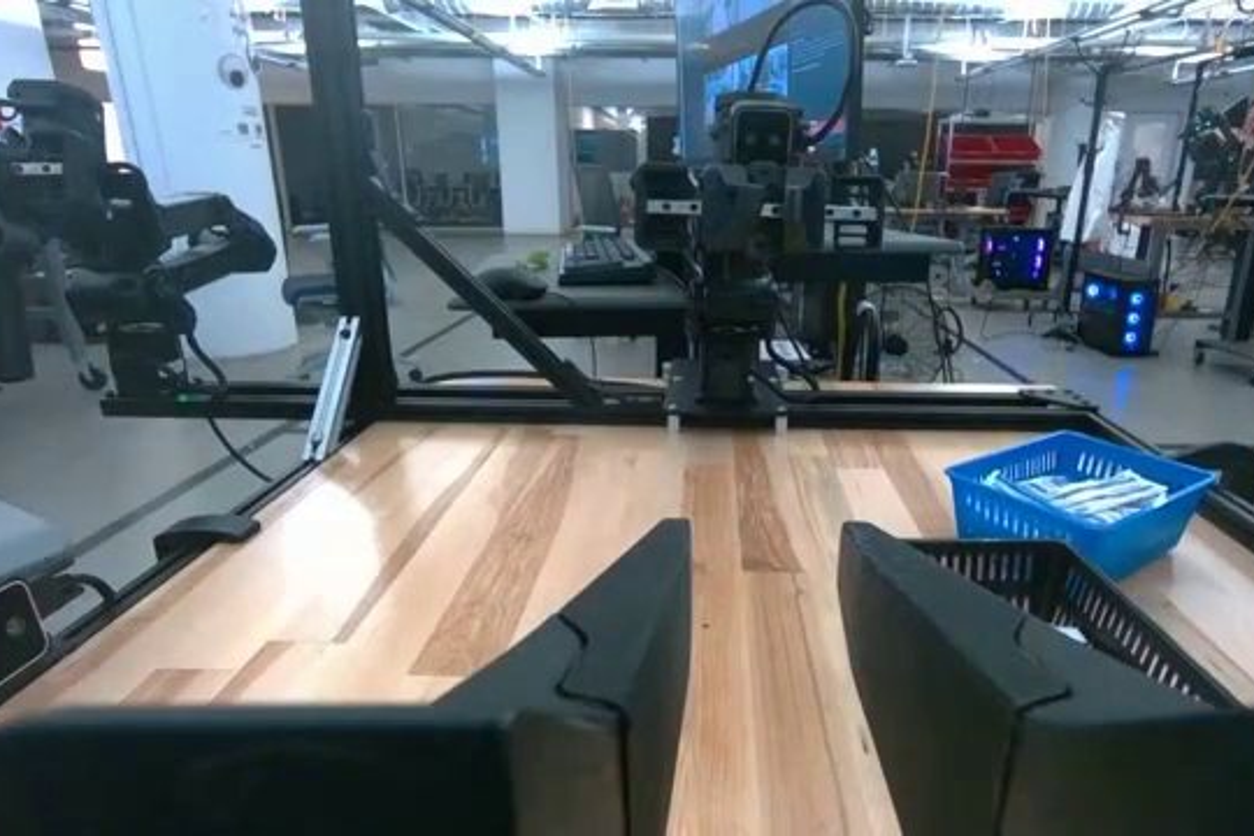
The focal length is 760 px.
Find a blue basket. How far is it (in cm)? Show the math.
Location: (1125, 544)
Opposite edges: (951, 466), (1182, 529)
Size in the image = √((1182 − 951)² + (529 − 466)²) = 239 px
True size ≈ 14.9 cm
Distance from the camera = focal length × true size ÷ size in the image = 760 × 14.9 ÷ 239 = 47.4 cm
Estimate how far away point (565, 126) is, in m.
4.05
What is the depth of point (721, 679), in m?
0.38
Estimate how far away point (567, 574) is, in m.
0.47
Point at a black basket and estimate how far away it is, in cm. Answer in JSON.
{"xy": [1032, 572], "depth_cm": 41.7}
